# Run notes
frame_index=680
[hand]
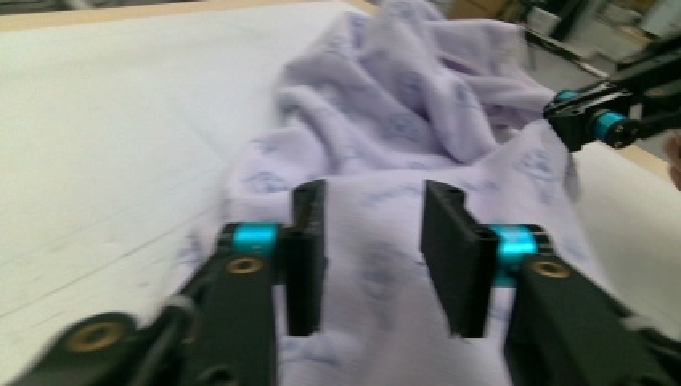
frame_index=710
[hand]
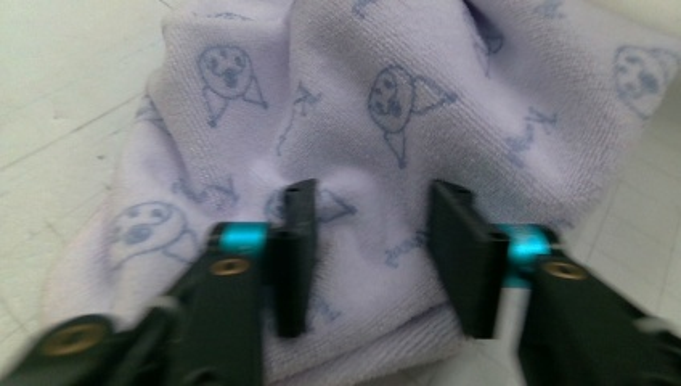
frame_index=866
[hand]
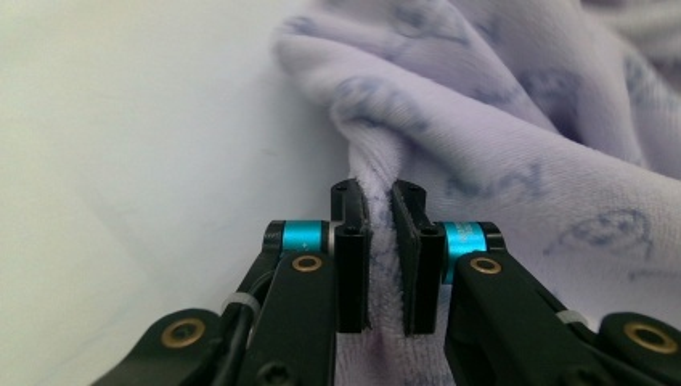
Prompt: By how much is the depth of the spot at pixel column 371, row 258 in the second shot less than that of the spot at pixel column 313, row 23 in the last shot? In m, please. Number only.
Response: 0.042

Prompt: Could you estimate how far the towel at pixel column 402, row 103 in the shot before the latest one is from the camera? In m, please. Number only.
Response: 0.088

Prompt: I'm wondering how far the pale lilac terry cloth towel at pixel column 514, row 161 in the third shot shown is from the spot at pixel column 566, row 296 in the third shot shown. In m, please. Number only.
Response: 0.042

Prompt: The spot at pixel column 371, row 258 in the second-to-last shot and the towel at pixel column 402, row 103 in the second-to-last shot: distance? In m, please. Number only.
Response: 0.040

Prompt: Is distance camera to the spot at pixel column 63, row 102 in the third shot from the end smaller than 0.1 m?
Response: no

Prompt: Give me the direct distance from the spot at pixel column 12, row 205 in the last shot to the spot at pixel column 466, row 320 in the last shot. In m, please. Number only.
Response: 0.153

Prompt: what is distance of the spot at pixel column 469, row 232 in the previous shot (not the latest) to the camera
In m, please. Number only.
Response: 0.072

